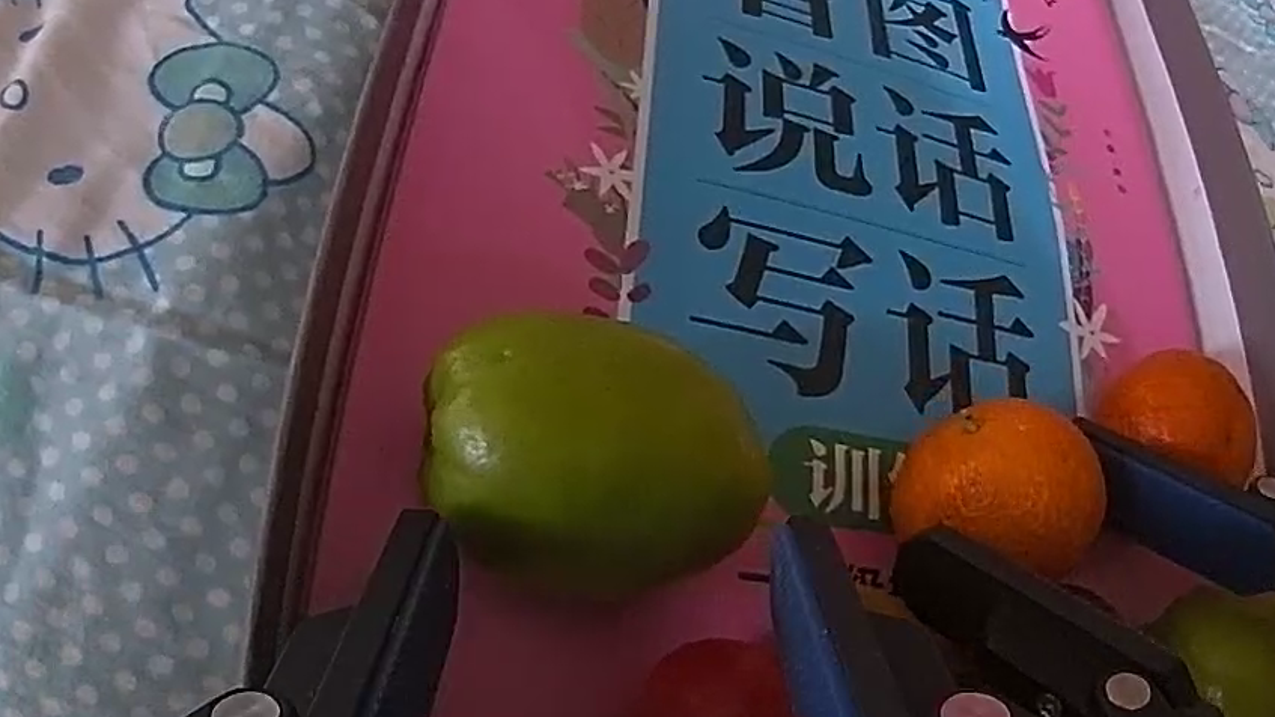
width of the green fruit ... 52 mm
